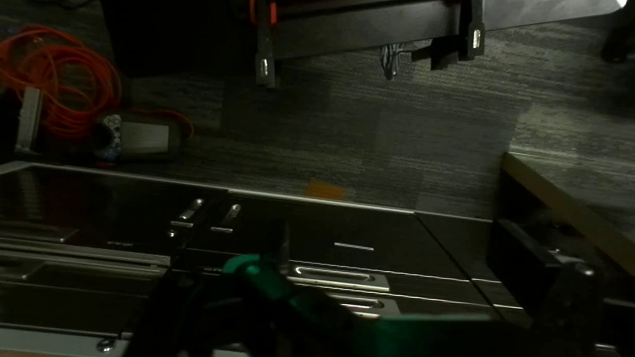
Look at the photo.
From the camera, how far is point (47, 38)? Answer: 1176 mm
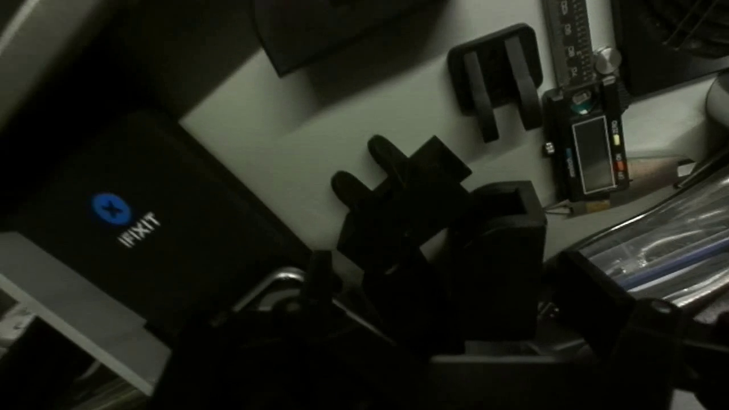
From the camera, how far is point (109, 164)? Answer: 229 mm
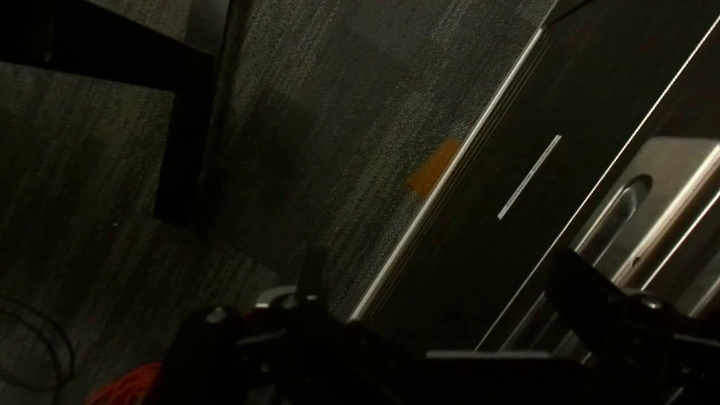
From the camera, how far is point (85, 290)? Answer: 945 mm
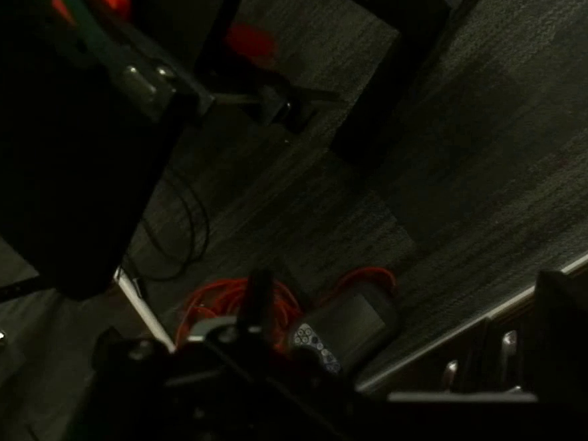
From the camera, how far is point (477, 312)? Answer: 1025 mm
